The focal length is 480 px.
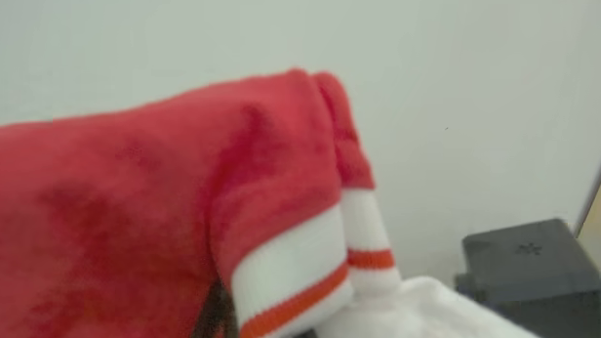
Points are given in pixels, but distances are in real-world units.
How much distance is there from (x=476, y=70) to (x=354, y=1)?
387 mm

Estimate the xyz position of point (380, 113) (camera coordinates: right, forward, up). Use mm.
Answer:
(151, 963, 101)

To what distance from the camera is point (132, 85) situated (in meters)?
0.651

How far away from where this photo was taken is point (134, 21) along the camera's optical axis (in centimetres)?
63.4

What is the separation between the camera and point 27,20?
1.820 ft

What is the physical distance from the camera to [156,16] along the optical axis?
653 mm

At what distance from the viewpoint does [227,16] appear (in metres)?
0.718

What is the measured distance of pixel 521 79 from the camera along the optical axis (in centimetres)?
122.0

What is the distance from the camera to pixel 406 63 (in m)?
0.968

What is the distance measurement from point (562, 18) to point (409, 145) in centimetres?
54.0

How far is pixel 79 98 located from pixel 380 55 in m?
0.539

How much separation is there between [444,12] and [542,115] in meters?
0.518

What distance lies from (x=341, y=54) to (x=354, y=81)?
5.7cm

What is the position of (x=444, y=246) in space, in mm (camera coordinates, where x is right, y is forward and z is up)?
(359, 1223, -196)

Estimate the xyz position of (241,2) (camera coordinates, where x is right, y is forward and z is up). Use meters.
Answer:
(-0.087, 0.727, 0.237)

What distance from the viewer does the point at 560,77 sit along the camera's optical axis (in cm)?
133.6

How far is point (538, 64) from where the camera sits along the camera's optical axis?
1.247 meters

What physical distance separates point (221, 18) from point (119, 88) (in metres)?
0.181
